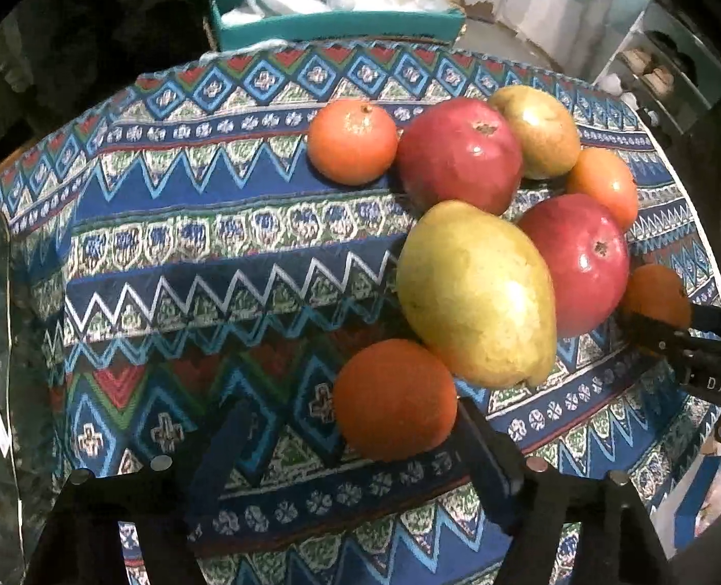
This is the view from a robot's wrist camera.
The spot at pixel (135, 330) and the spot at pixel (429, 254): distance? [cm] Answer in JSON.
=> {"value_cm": 12.3}
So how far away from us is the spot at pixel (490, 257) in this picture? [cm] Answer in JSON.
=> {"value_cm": 9.7}
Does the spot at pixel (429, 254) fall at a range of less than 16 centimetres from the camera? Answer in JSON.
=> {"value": true}
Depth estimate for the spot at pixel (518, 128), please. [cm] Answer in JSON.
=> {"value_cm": 14.7}
